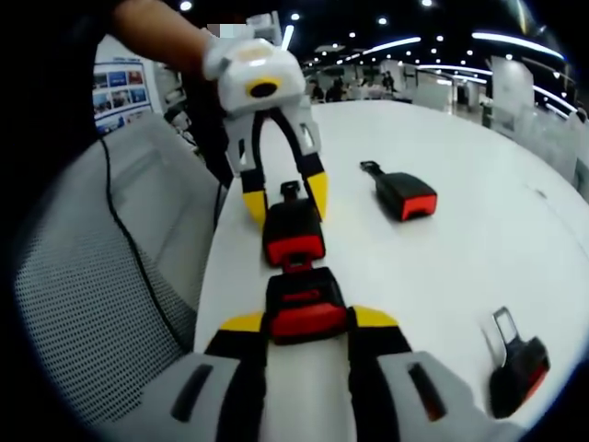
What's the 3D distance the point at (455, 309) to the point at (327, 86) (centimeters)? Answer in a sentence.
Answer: The direct distance between the point at (455, 309) and the point at (327, 86) works out to 585.7 cm.
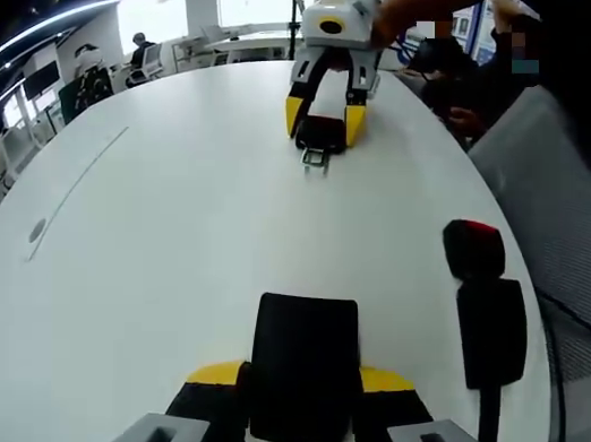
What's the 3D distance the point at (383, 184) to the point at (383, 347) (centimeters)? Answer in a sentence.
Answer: The direct distance between the point at (383, 184) and the point at (383, 347) works out to 15.0 cm.
